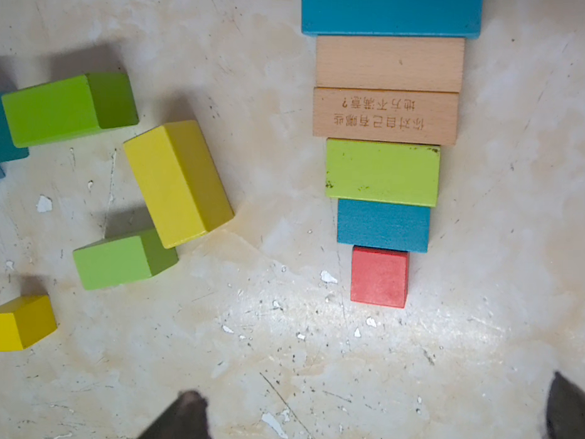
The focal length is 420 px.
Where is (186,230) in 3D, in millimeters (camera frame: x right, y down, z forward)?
(-54, 4, 250)

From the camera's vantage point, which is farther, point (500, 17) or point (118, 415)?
point (118, 415)

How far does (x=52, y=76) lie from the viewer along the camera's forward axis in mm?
297

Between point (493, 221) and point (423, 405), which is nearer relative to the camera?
point (493, 221)

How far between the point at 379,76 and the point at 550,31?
0.087 meters

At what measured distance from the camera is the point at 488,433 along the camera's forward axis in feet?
0.799

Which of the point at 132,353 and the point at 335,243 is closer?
the point at 335,243

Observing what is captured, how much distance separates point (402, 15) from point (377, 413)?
0.713 feet

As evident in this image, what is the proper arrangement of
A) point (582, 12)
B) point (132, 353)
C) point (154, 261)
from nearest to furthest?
point (582, 12) < point (154, 261) < point (132, 353)

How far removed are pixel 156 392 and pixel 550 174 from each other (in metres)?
0.289

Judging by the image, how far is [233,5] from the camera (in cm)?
23.9

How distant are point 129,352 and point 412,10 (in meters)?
0.279

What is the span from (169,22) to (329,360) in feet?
0.691

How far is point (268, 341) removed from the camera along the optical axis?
0.285 m

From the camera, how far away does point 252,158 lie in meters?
0.257

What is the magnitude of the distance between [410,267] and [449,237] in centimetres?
2.8

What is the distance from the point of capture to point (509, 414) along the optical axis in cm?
23.6

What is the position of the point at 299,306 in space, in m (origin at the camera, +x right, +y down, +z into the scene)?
(0.007, 0.048, 0.270)

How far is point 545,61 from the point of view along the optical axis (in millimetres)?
183

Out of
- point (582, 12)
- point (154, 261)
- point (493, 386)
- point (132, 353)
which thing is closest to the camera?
point (582, 12)

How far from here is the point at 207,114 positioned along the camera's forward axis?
0.859 feet

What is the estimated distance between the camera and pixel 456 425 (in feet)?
0.821

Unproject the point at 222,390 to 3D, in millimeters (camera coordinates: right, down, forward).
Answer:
(-42, 103, 308)
